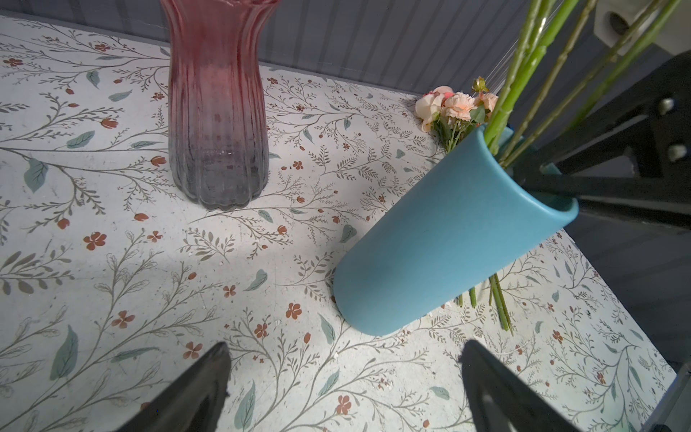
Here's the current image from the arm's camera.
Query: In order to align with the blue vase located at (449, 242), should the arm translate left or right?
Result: Right!
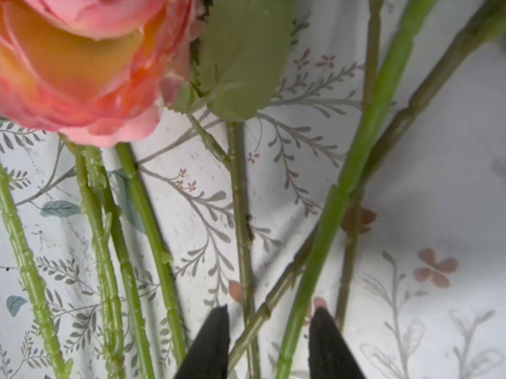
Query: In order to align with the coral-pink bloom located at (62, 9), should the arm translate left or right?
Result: Left!
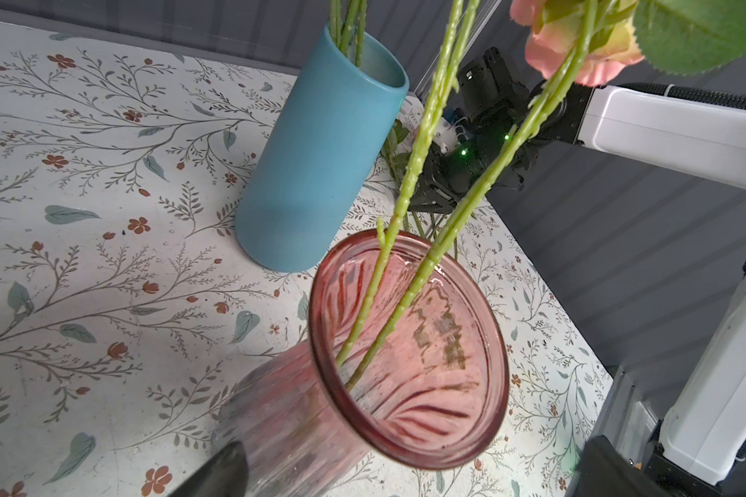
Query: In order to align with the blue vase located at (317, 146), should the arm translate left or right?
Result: Left!
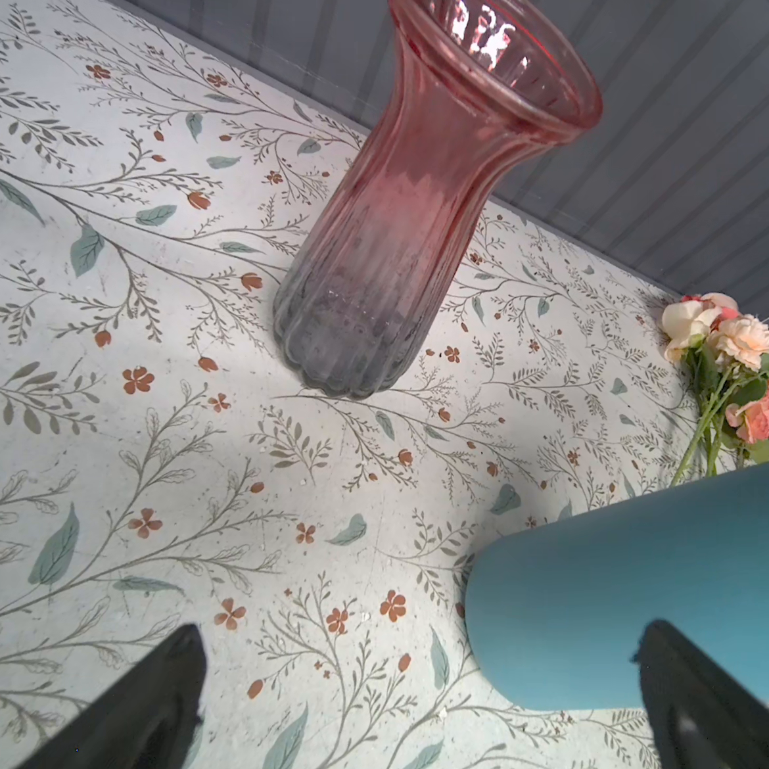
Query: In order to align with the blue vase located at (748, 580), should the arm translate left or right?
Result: Right!
